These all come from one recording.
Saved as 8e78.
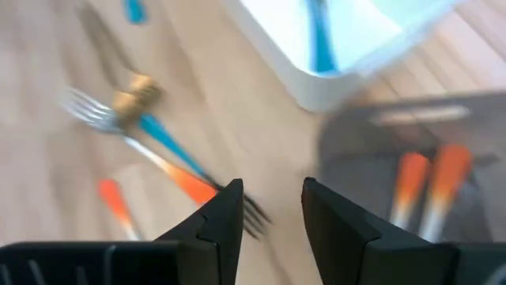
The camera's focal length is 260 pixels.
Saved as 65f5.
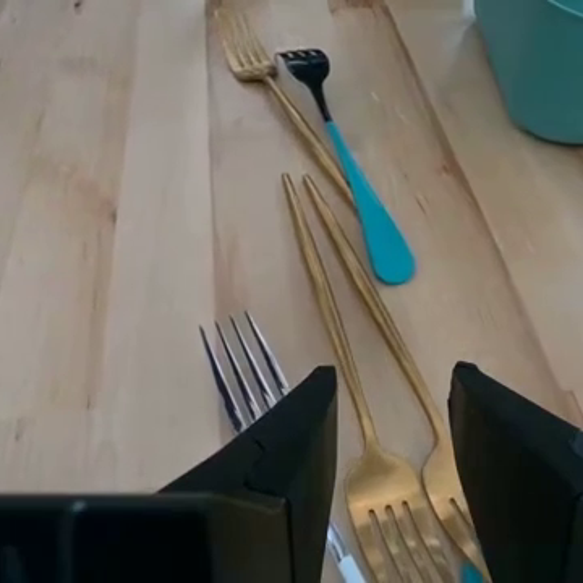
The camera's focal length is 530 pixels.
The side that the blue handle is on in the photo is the right.
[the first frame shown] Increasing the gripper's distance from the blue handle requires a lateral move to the right.
